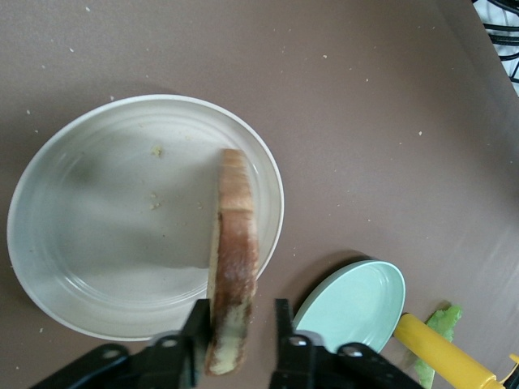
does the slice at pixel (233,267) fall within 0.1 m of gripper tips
yep
